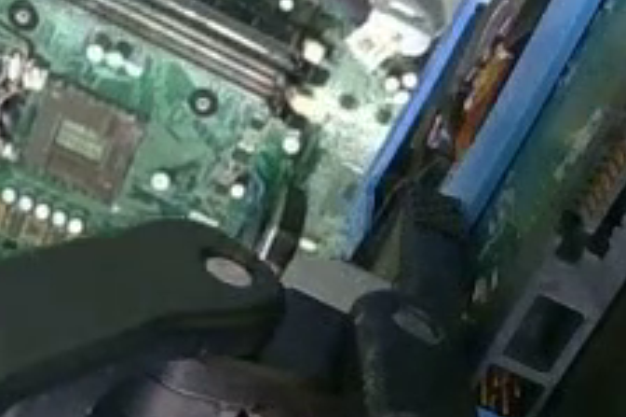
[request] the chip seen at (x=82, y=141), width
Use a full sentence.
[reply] The physical width of the chip seen at (x=82, y=141) comes out to 40 millimetres.
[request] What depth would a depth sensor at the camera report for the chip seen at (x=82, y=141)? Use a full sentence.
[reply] The estimated depth of the chip seen at (x=82, y=141) from the camera is 451 millimetres.
